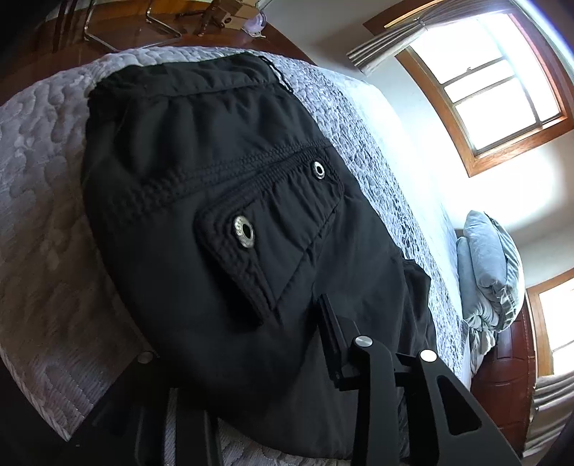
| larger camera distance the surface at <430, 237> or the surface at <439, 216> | the surface at <439, 216> |
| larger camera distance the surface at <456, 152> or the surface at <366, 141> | the surface at <456, 152> |
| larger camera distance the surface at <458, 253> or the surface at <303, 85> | the surface at <458, 253> |
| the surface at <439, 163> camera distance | 1.695 meters |
